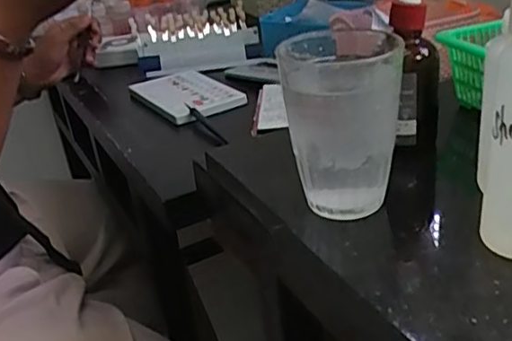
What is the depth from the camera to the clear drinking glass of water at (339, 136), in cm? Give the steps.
Edges: (339, 30), (340, 221)
Actual span across the line of sight ≈ 10.8 cm
Span in the image = √((340 − 339)² + (221 − 30)²) = 191 px
Focal length ≈ 590 px
Distance from the camera = focal length × actual span / span in the image = 590 × 10.8 / 191 = 33.4 cm
